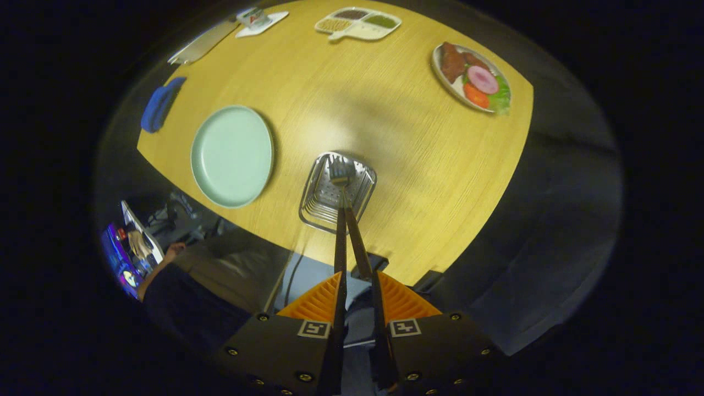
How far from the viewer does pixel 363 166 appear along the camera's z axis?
28.2cm

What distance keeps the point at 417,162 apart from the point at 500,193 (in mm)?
216

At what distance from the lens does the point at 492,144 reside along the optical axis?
10.66 inches

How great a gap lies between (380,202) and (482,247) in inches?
11.01

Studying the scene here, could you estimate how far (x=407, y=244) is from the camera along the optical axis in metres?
0.339

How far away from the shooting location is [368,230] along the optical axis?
331 mm

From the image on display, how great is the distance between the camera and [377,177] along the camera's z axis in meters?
0.295

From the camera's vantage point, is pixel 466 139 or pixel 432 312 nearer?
pixel 432 312

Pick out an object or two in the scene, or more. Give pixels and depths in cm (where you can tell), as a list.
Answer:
- spoon (358,242)
- wire cutlery holder (337,193)
- wooden table (384,132): 27.4 cm

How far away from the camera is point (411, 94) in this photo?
24.9 centimetres

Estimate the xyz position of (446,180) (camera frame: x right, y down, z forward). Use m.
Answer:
(0.163, -0.052, 0.295)

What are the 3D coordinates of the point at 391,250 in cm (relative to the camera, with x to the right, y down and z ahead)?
(7.1, 10.4, 34.6)

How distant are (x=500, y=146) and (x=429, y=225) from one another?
0.257 m

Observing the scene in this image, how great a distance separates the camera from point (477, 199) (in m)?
0.304

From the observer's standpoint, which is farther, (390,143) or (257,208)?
(257,208)

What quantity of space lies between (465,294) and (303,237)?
0.465 meters

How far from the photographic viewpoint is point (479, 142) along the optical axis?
0.890 ft
